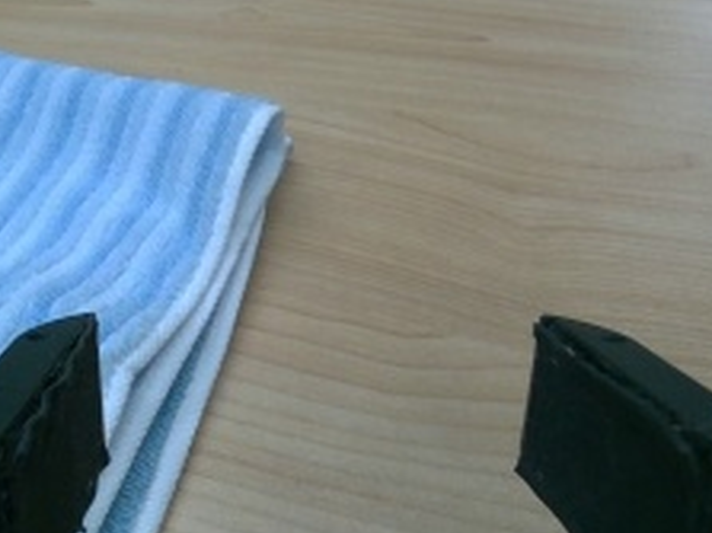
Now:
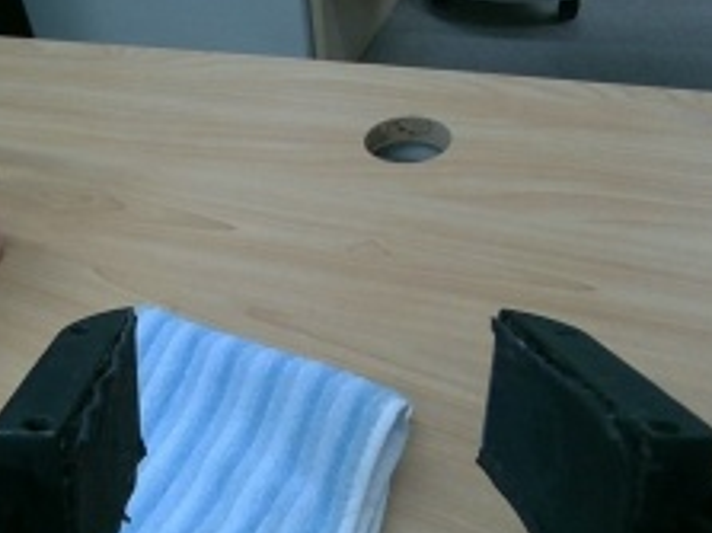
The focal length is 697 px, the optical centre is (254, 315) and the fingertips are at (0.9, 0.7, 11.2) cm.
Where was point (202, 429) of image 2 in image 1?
[46, 168]
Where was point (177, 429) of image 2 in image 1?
[15, 170]
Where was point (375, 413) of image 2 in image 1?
[244, 118]
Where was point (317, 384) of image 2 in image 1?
[179, 103]
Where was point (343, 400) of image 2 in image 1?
[208, 113]
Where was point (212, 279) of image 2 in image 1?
[64, 49]
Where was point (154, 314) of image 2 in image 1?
out of view
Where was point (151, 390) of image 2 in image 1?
out of view
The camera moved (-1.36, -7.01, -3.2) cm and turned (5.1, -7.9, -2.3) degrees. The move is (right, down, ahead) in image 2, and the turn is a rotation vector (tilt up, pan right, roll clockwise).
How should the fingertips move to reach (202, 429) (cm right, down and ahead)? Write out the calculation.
In image 1: (46, 168)
Lens distortion: small
Corrected for the turn = (46, 168) rotated by (-5.1, 7.9, 2.3) degrees = (154, 229)
Disparity in y = 229 − 429 = -200 px
Pixels from centre = 229 − 315 = -86 px
Depth = (focal length × move down − pixels from centre × move ahead) / disparity = (697 × (-7.01) − (-86) × (-3.2)) / (-200) = (-4885.97 − 275.2) / (-200) = -5161.17 / (-200) = 25.8 cm
Right of the camera = (x − centre x) × depth / focal length = (202 − 254) × 25.8 / 697 = -1.9 cm
Down from the camera = (y − centre y) × depth / focal length = (429 − 315) × 25.8 / 697 = 4.2 cm
Offset = (right, down, depth) − fingertips = (-1.9, 4.2, 25.8) − (0.9, 0.7, 11.2) = (-2.8, 3.5, 14.6) cm
Between the fingers? no
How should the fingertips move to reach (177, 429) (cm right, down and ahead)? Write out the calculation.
In image 1: (15, 170)
Lens distortion: small
Corrected for the turn = (15, 170) rotated by (-5.1, 7.9, 2.3) degrees = (125, 231)
Disparity in y = 231 − 429 = -198 px
Pixels from centre = 231 − 315 = -84 px
Depth = (focal length × move down − pixels from centre × move ahead) / disparity = (697 × (-7.01) − (-84) × (-3.2)) / (-198) = (-4885.97 − 268.8) / (-198) = -5154.77 / (-198) = 26.0 cm
Right of the camera = (x − centre x) × depth / focal length = (177 − 254) × 26.0 / 697 = -2.9 cm
Down from the camera = (y − centre y) × depth / focal length = (429 − 315) × 26.0 / 697 = 4.3 cm
Offset = (right, down, depth) − fingertips = (-2.9, 4.3, 26.0) − (0.9, 0.7, 11.2) = (-3.8, 3.6, 14.8) cm
Between the fingers? no
